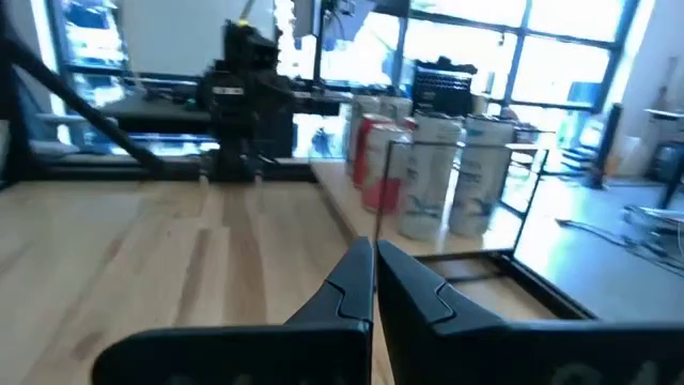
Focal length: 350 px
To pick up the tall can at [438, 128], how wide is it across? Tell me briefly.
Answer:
Around 5.2 cm, I'd say.
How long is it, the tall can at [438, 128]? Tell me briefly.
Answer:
Estimated 15.8 cm.
